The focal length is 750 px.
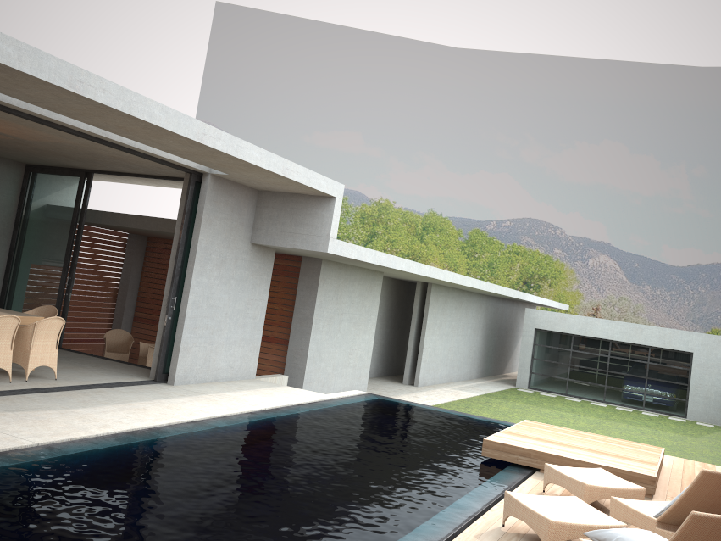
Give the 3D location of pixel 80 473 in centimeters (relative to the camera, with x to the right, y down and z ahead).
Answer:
(-230, 166, 633)

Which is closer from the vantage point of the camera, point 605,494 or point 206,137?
point 605,494

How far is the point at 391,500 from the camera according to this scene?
6912mm

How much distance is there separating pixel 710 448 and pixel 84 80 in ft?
54.1

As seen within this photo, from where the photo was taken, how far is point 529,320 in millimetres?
26442

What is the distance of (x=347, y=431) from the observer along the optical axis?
9.93 m

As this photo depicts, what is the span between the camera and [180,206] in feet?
38.5

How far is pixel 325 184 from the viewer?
467 inches

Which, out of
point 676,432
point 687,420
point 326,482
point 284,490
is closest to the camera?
point 284,490

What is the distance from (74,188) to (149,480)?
28.6 feet

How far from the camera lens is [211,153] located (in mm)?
9523

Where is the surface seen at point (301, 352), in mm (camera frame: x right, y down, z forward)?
(-1199, 1645, 15343)

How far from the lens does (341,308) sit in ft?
53.8

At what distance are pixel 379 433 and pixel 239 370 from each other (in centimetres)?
382

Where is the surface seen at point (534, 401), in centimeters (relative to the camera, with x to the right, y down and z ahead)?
(520, 390, 2266)

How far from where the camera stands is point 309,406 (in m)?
11.5

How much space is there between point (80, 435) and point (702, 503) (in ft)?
18.8

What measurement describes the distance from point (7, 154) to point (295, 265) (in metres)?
5.87

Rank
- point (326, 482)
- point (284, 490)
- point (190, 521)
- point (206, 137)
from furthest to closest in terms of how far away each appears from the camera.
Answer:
point (206, 137)
point (326, 482)
point (284, 490)
point (190, 521)

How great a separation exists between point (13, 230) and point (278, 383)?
19.0 ft

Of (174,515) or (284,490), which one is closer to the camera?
(174,515)

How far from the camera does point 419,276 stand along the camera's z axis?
17.7 m

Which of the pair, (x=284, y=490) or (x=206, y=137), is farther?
(x=206, y=137)
